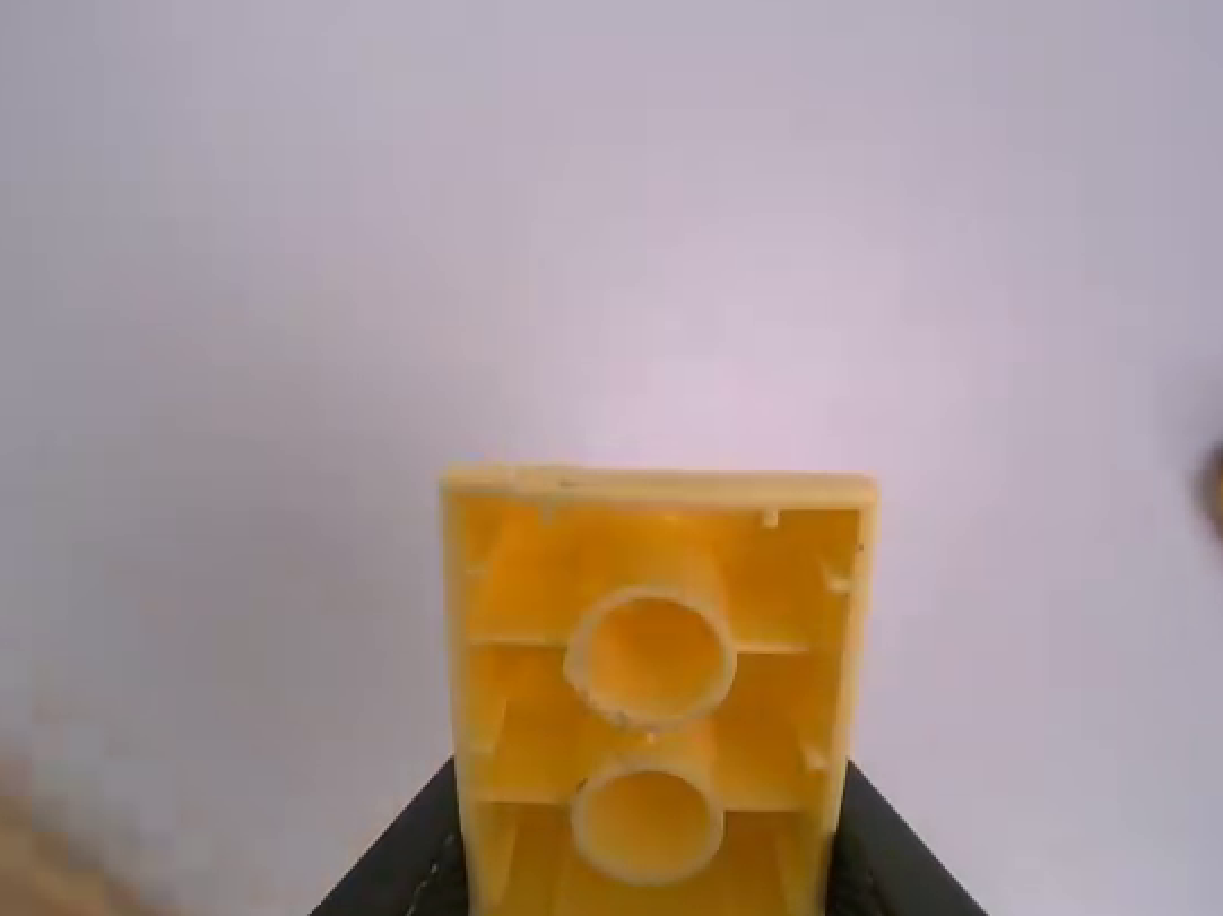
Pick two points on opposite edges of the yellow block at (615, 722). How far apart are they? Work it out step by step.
Actual span ~ 3.2 cm
Opposite edges: (455, 718), (849, 729)
Span in the image = sqrt((849 - 455)**2 + (729 - 718)**2) = 394 px
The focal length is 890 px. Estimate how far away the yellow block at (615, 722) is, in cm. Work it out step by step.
Distance = focal length * actual span / span in the image = 890 * 3.2 / 394 = 7.2 cm
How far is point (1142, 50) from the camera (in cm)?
27.3
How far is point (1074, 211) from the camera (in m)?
0.272
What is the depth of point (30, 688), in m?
0.237
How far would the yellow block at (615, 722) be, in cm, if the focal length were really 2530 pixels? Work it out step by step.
Distance = focal length * actual span / span in the image = 2530 * 3.2 / 394 = 20.5 cm
